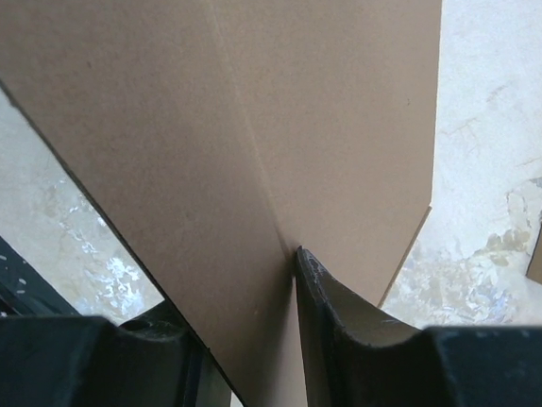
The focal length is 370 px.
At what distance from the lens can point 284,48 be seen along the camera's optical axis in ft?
0.368

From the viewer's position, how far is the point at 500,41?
0.354 metres

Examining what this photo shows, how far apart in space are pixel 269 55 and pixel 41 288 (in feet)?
0.987

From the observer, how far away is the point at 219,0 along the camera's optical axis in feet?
0.289

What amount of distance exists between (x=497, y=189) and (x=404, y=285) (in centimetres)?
14.3

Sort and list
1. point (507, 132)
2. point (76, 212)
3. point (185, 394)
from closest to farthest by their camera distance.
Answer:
point (185, 394) < point (76, 212) < point (507, 132)

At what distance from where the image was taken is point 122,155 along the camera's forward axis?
0.065m

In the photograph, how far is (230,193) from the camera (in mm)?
97

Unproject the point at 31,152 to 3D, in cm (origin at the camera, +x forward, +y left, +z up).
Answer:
(28.2, 18.4, 3.9)

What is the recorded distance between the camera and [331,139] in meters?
0.147

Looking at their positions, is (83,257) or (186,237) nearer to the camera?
(186,237)

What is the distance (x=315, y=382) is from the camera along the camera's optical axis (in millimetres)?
80

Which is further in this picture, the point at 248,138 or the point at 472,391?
the point at 248,138

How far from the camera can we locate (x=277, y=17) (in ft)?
0.350

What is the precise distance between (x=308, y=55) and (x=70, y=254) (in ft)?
0.895

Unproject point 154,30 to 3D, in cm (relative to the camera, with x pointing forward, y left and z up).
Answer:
(7.0, 2.2, 3.3)

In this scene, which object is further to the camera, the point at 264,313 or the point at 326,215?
the point at 326,215

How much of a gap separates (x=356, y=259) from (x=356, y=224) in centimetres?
2.3

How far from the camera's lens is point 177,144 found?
0.255 feet

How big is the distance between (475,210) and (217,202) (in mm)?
379

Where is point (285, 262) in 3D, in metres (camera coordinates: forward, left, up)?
(0.130, -0.005, -0.021)

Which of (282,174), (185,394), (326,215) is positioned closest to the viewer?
(185,394)

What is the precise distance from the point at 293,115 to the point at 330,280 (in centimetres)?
5.5
